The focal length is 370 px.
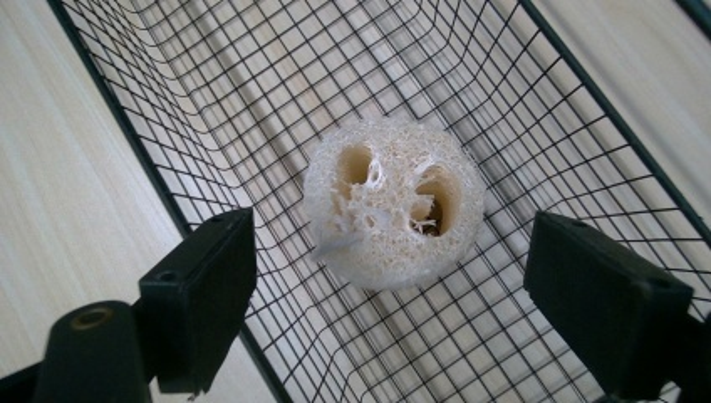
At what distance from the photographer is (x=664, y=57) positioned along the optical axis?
194 mm

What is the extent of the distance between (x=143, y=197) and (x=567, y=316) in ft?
0.719

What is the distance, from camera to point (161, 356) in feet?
0.214

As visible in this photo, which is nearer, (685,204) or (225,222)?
(225,222)

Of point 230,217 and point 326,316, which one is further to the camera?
point 326,316

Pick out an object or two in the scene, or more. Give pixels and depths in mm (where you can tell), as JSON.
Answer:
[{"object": "basket mesh", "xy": [518, 126]}, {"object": "loofah", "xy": [394, 202], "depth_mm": 120}]

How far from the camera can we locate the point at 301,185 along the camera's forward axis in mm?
207

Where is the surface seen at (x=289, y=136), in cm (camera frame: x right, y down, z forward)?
(-3.8, -3.7, 21.0)

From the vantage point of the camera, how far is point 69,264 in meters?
0.214

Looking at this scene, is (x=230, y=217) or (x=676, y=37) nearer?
(x=230, y=217)

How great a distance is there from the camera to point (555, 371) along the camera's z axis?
186 millimetres

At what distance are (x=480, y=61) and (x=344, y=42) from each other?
3.08 inches

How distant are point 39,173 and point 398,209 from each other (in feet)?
0.760

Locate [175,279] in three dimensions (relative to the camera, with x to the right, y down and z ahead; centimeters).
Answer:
(-3.1, 1.4, 6.4)

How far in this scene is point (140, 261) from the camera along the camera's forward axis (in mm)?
210

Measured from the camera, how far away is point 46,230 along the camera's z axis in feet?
0.712

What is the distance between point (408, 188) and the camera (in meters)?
0.121
